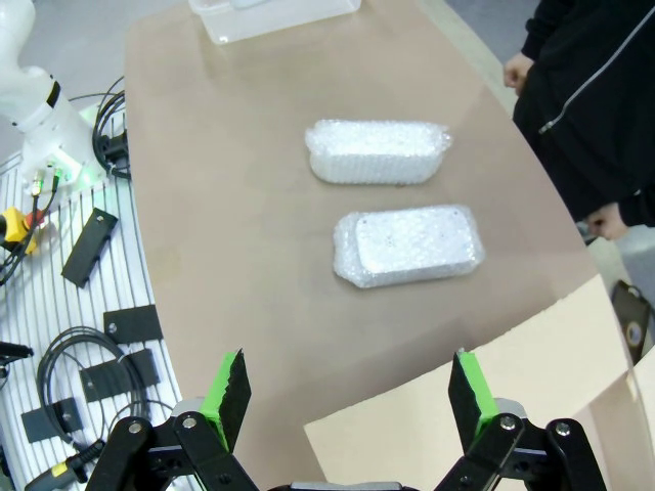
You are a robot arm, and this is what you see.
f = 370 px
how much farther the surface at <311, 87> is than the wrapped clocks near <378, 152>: 126 millimeters
